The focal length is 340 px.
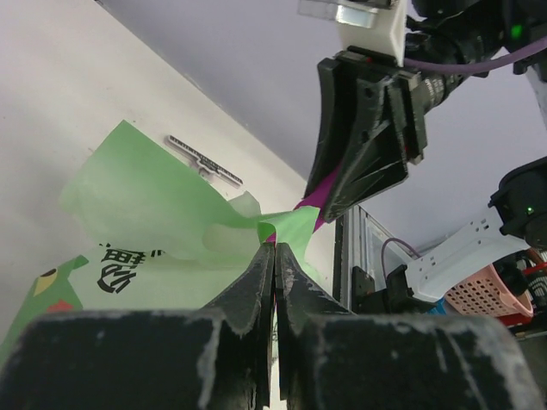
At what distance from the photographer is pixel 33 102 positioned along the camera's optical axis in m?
0.407

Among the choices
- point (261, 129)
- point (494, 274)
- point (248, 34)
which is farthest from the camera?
point (494, 274)

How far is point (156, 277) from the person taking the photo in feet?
0.788

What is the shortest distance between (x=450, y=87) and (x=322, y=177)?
123 mm

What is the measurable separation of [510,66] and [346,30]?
0.541 metres

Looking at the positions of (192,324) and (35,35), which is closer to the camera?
(192,324)

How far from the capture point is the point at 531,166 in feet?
1.389

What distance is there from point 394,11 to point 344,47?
55 mm

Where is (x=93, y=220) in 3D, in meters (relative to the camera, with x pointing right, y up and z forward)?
(-0.138, -0.011, 0.258)

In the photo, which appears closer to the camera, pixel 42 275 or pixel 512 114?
pixel 42 275

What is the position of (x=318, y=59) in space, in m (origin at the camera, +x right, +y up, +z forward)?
(0.087, 0.282, 0.648)

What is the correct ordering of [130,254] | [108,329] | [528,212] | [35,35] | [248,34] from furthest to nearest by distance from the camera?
[248,34] → [35,35] → [528,212] → [130,254] → [108,329]

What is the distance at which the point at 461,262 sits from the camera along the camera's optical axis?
493mm

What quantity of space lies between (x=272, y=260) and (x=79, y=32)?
0.565 metres

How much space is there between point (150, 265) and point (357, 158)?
0.174 metres

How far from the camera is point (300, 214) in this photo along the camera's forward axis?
0.671ft

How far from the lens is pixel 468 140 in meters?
0.712

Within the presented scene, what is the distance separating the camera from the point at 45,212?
360mm

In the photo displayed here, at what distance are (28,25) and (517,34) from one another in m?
0.565

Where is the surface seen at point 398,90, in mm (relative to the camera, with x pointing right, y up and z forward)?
(85, 78, 226)

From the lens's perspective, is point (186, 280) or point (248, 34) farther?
point (248, 34)

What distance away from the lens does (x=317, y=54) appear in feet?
2.105

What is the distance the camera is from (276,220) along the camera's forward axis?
198 mm
